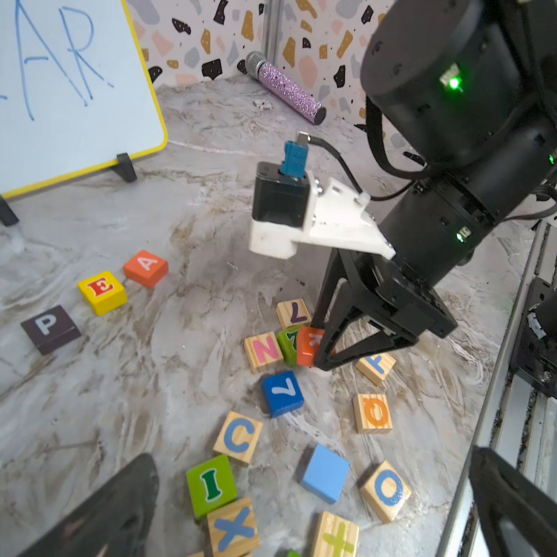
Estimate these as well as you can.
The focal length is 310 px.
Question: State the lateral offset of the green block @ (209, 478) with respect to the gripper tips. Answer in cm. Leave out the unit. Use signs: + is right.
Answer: -7.6

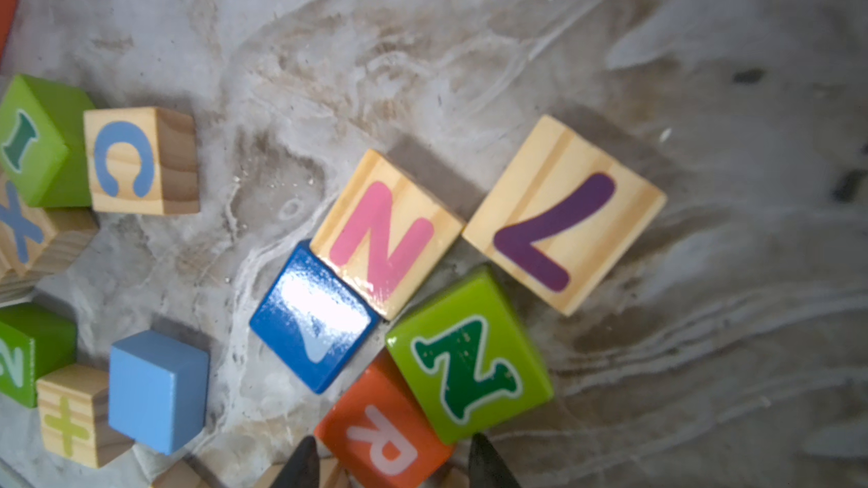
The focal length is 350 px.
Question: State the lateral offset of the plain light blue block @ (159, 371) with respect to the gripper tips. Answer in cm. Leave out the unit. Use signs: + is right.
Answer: -7.7

